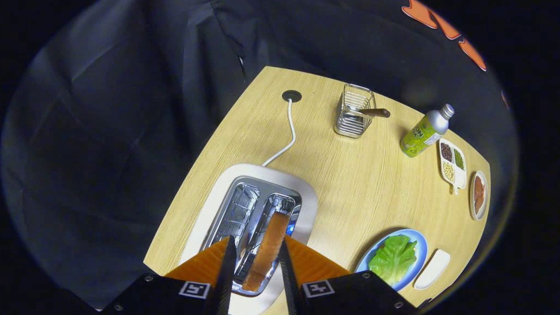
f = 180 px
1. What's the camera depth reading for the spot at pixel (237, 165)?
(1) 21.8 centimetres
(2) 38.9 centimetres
1
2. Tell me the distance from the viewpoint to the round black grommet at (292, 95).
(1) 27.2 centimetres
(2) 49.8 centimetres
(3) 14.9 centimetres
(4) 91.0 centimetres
2
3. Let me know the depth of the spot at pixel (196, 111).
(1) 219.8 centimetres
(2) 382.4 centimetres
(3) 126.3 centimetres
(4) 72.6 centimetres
4
